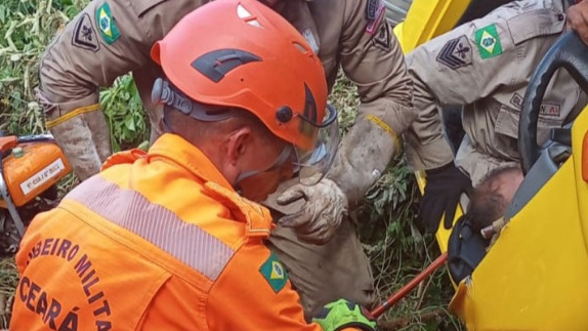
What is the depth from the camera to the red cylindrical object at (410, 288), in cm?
300.1
